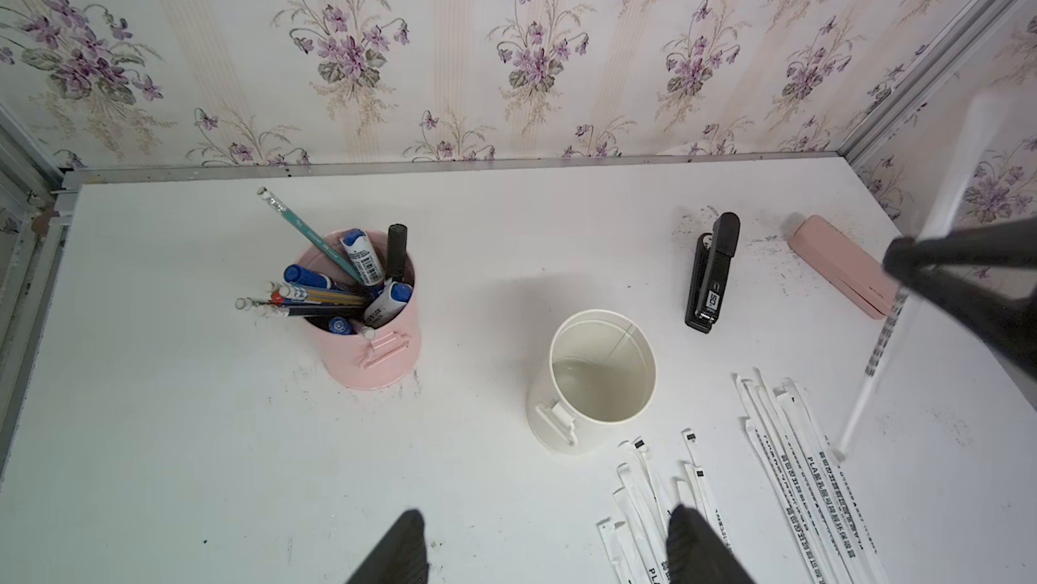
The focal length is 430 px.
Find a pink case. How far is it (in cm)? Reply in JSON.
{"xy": [840, 268], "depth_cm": 61.2}
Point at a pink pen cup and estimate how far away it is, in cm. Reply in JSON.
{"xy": [378, 354], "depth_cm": 34.7}
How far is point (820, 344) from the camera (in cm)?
56.9
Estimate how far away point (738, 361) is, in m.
0.524
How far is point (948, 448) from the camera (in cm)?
53.4
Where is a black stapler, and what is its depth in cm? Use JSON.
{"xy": [715, 275], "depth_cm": 52.6}
